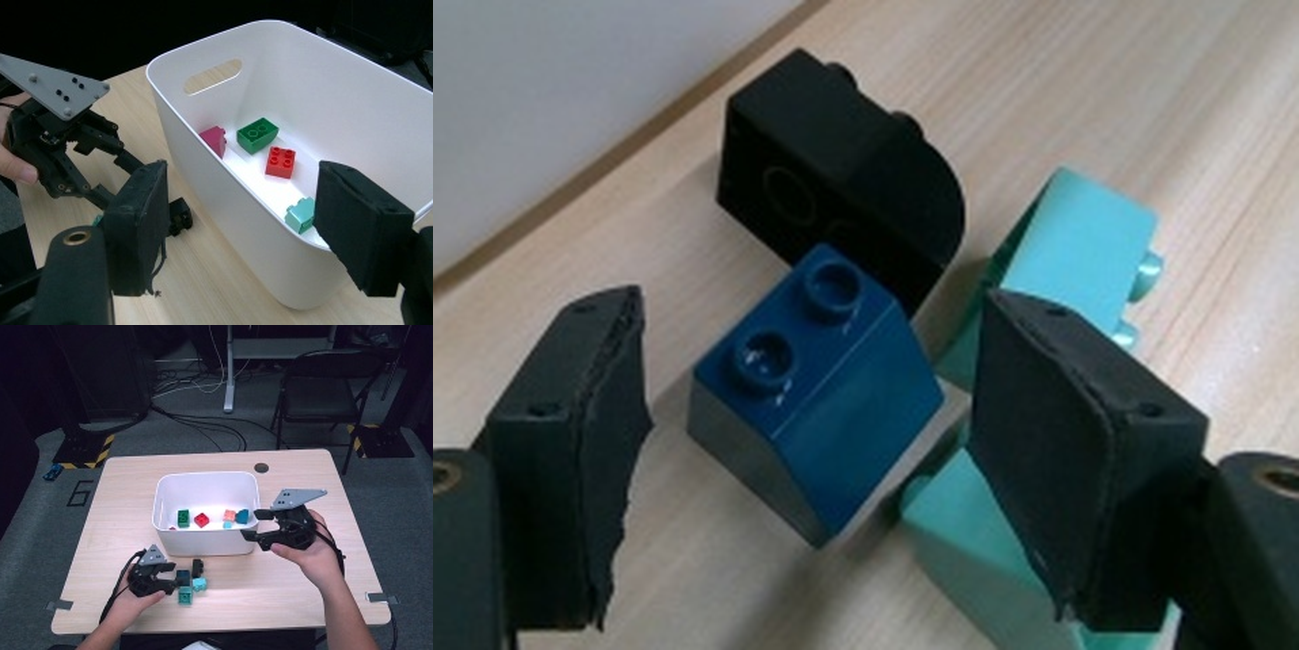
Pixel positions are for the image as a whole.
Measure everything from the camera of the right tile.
the dark blue brick at (817, 383) observed depth (centimetres): 11
closer: pixel (990, 537) or pixel (1015, 322): pixel (1015, 322)
3D distance between pixel (1054, 408) and the dark blue brick at (817, 383) (centimetres): 4
distance between pixel (657, 488) and pixel (1015, 322) (centimetres): 7
pixel (1054, 408) camera distance (centimetres): 8
pixel (1032, 366) depth estimate (centimetres): 9
